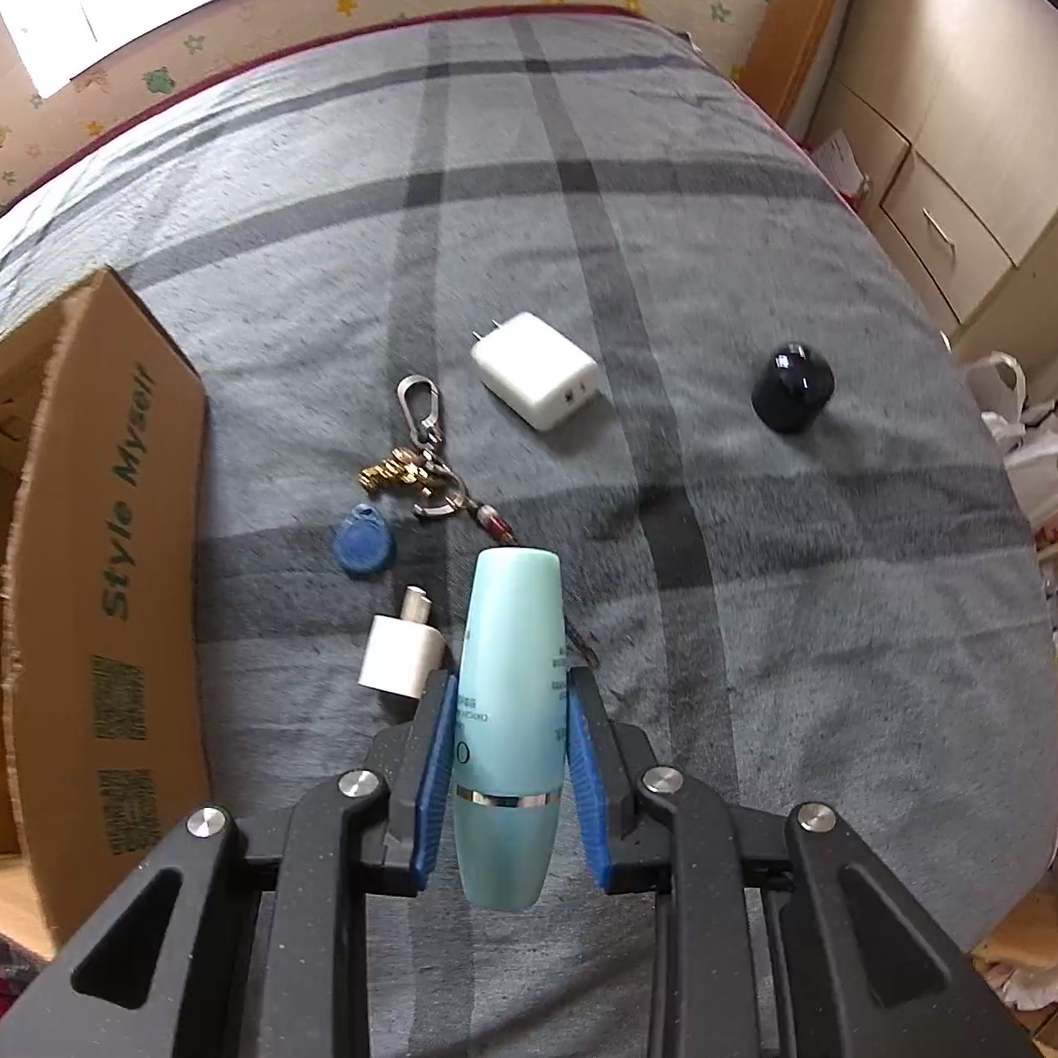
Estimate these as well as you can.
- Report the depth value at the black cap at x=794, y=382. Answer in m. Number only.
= 0.212
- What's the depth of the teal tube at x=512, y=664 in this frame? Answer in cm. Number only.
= 10.7
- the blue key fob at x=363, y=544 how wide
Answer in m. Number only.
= 0.029
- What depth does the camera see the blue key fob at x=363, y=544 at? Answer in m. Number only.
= 0.229
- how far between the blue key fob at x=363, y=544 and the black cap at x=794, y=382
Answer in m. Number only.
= 0.220
